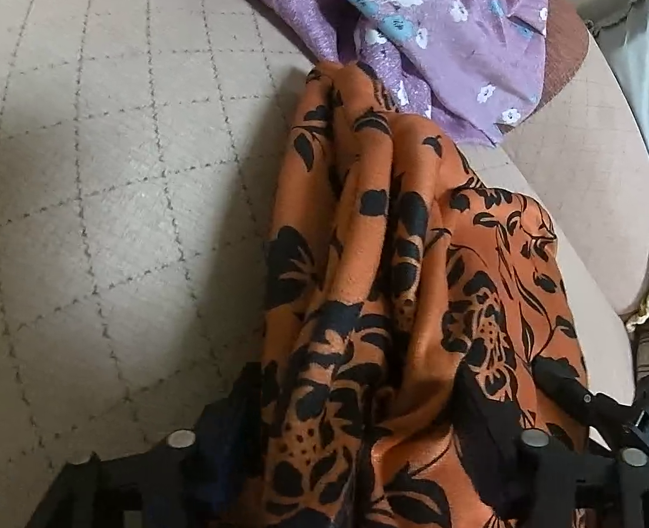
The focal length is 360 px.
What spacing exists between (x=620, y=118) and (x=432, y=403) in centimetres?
55.6

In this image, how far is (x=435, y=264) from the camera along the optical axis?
118 millimetres

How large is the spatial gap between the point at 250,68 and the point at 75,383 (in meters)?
0.167

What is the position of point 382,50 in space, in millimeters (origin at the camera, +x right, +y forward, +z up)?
(33, 193, 132)

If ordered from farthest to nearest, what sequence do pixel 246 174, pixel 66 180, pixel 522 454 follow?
pixel 246 174, pixel 66 180, pixel 522 454

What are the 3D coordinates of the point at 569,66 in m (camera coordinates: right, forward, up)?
(0.301, 0.324, 0.254)

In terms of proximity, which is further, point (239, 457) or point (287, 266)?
point (287, 266)

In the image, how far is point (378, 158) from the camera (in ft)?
0.388

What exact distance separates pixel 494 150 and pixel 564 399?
0.301 m

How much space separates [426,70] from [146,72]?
0.179m

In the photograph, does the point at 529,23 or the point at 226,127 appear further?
the point at 529,23

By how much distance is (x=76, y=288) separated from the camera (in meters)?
0.096

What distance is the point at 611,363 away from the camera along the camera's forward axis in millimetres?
478

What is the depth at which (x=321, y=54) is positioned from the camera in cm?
19.6

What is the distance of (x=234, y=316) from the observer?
0.128 metres

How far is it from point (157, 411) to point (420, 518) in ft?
0.280

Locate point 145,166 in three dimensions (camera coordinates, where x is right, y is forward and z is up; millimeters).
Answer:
(-69, 122, 37)

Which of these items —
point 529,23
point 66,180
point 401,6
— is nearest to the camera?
point 66,180

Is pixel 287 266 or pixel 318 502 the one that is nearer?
pixel 318 502

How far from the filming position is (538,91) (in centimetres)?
32.2

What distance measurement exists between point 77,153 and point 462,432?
0.158 meters

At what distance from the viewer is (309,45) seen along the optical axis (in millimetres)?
194

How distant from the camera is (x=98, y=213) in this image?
107 mm
